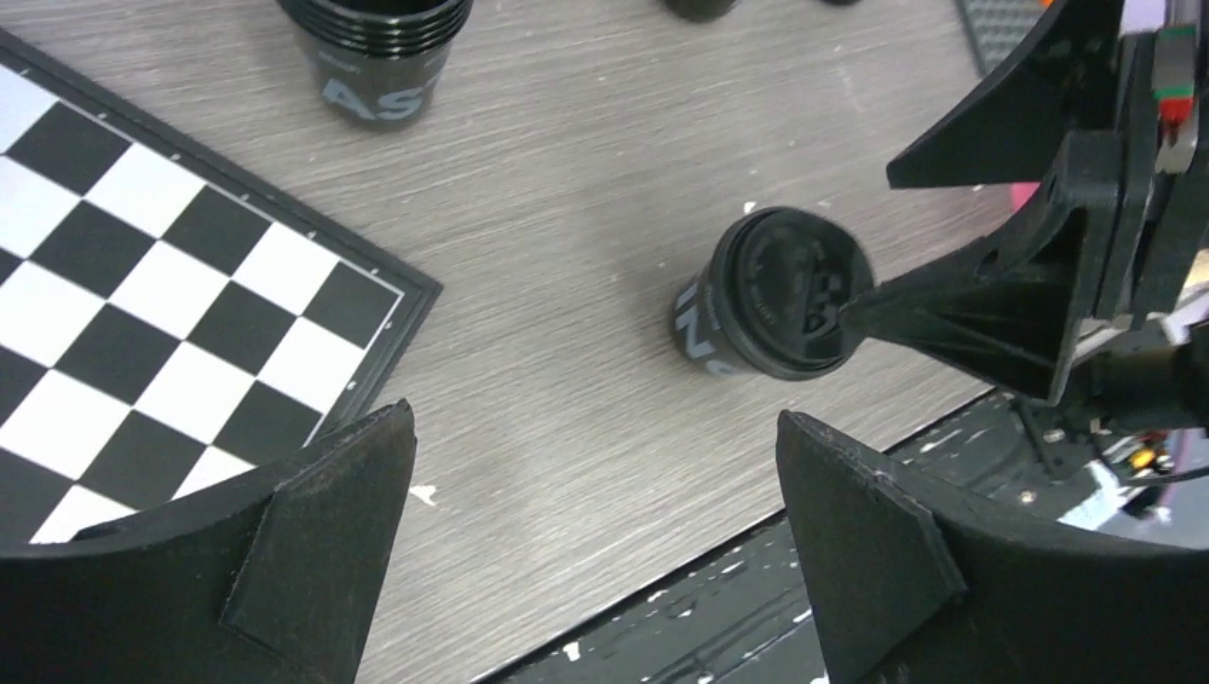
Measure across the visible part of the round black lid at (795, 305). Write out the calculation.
True span ≈ 7.7 cm
Edge pixels: (784, 361), (814, 215)
Span in pixels = √((814 − 784)² + (361 − 215)²) = 149 px
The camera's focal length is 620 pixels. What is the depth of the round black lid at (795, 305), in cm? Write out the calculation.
Depth = focal length × true span ÷ span in pixels = 620 × 7.7 ÷ 149 = 32.0 cm
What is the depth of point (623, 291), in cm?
38.3
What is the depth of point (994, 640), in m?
0.067
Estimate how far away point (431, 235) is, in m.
0.351
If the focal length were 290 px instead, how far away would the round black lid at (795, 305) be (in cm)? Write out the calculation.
Depth = focal length × true span ÷ span in pixels = 290 × 7.7 ÷ 149 = 15.0 cm
